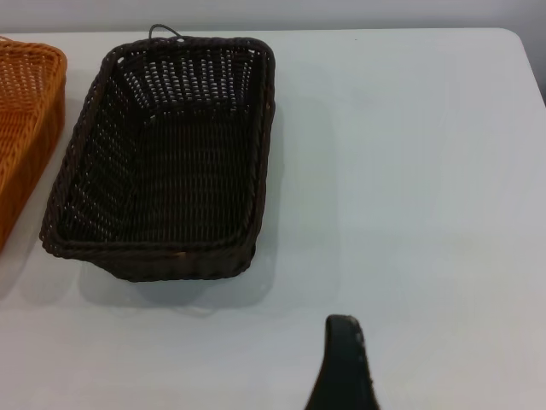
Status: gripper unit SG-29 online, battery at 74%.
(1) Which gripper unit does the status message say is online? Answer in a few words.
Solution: SG-29
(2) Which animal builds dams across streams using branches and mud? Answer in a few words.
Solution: The beaver
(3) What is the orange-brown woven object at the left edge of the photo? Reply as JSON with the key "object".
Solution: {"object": "basket"}
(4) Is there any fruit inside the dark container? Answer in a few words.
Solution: No, it's empty.
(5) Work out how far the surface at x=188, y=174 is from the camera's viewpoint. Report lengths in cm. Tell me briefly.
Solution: 59.8cm or so.
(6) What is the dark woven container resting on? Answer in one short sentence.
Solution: It is resting on a white surface.
